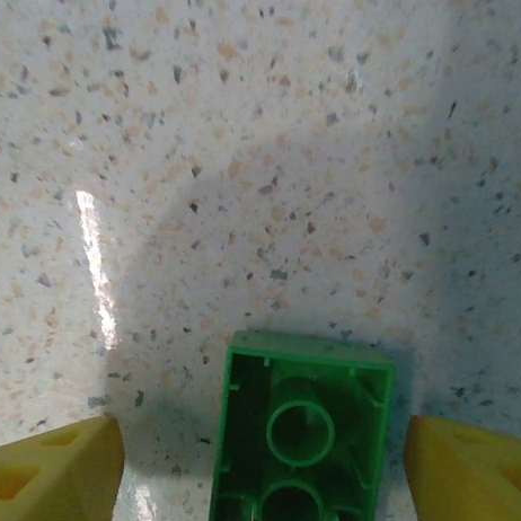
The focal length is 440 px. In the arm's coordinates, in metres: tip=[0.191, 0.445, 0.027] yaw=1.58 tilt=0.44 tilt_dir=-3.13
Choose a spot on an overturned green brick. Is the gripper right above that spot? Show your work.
Overturned green brick: pixel (301, 451)
Spot straight below the gripper: (263, 439)
Gap right in the picture ≈ 0.008 m
Gap up in the picture ≈ -0.001 m
Picture right, in the arm's axes = (cos(yaw), sin(yaw)) = (cos(1.58), sin(1.58)) = (-0.009, 1.000)
Picture up, in the arm's axes = (-sin(yaw), cos(yaw)) = (-1.000, -0.009)
Move = gap right * picture right + gap up * picture up = 0.008 * (-0.009, 1.000) + (-0.001) * (-1.000, -0.009) = (0.001, 0.008) m
New position = tip + move = (0.191, 0.445) + (0.001, 0.008) = (0.192, 0.453) m
Length of the move = sqrt(0.001^2 + 0.008^2) = 0.008 m
Lined up (within 0.02 m)? 0.008 < 0.02, so yes
